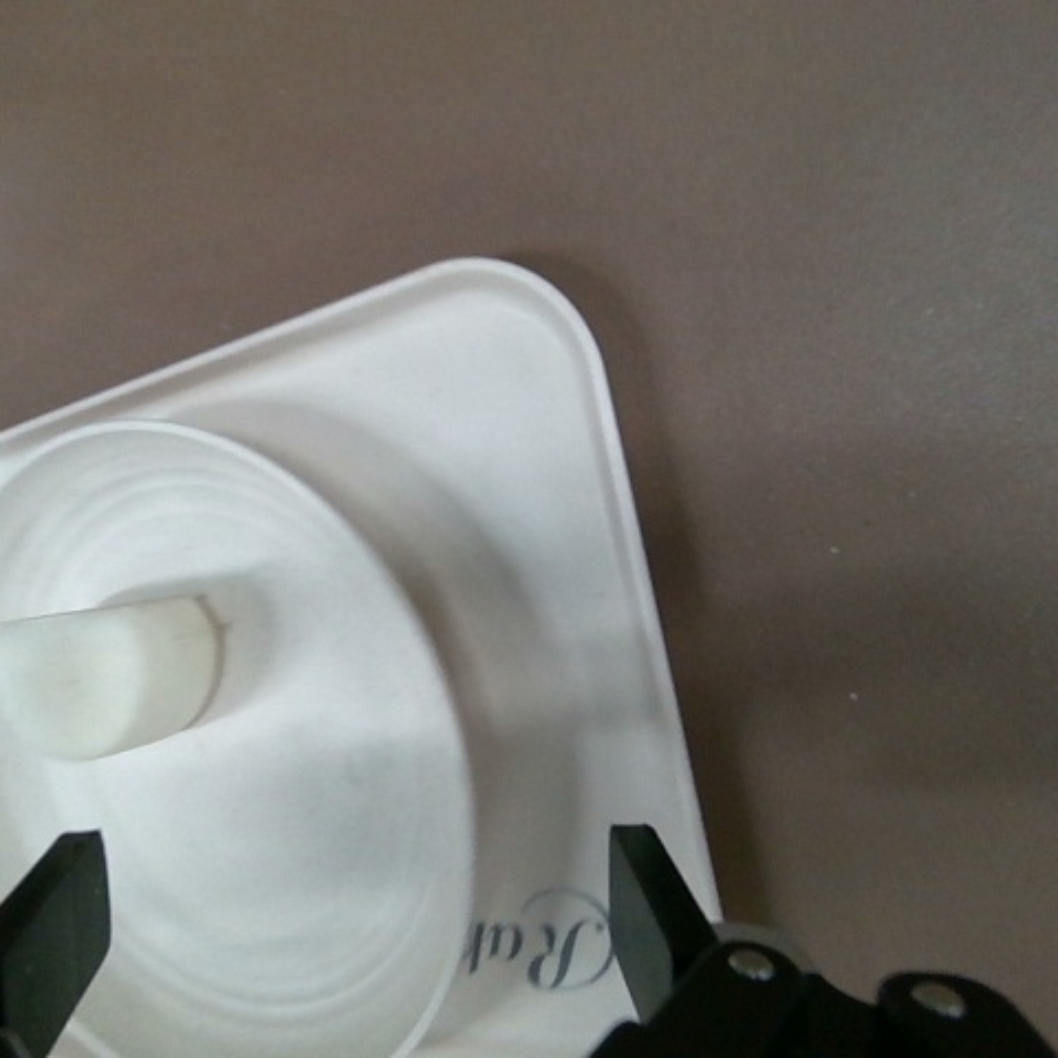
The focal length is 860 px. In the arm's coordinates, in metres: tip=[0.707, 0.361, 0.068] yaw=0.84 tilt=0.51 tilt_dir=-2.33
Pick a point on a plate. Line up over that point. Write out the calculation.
Plate: at (289, 838)
Spot straight below the gripper: (500, 734)
Offset right in the image ≈ -0.068 m
Offset up in the image ≈ -0.042 m
Image right, in the arm's axes = (cos(yaw), sin(yaw)) = (cos(0.84), sin(0.84)) = (0.667, 0.745)
Image up, in the arm's axes = (-sin(yaw), cos(yaw)) = (-0.745, 0.667)
Move = offset right × image right + offset up × image up = -0.068 × (0.667, 0.745) + (-0.042) × (-0.745, 0.667) = (-0.014, -0.079) m
Goal = tip + move = (0.707, 0.361) + (-0.014, -0.079) = (0.693, 0.282) m
Distance to move = √((-0.014)² + (-0.079)²) = 0.080 m
Lined up before the move (within 0.02 m)? 0.080 ≥ 0.02, so no
